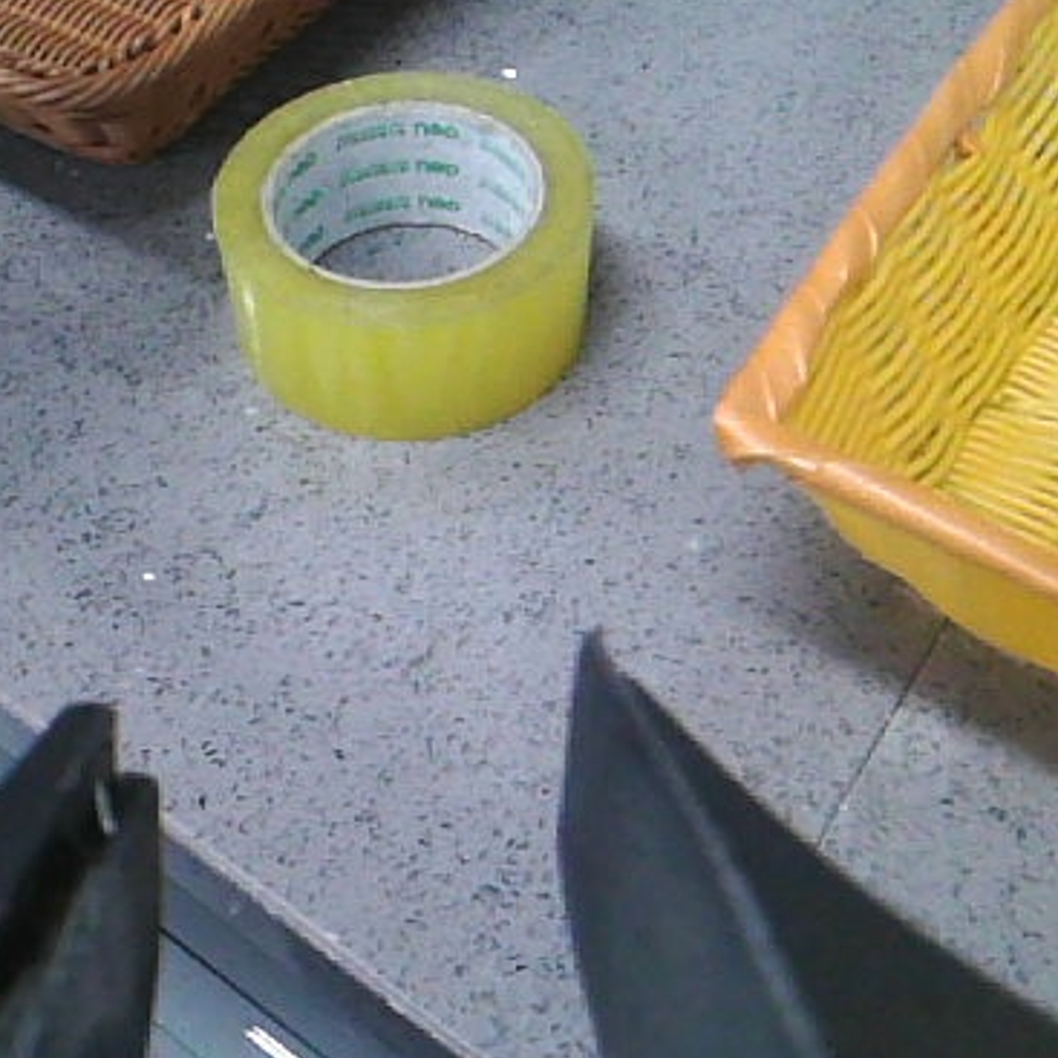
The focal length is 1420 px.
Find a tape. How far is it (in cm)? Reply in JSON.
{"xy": [419, 151], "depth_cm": 44.4}
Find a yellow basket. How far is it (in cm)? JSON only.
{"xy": [1001, 381], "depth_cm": 38.2}
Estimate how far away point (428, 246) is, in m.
0.460
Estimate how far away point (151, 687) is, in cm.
36.3
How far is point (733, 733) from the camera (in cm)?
34.1
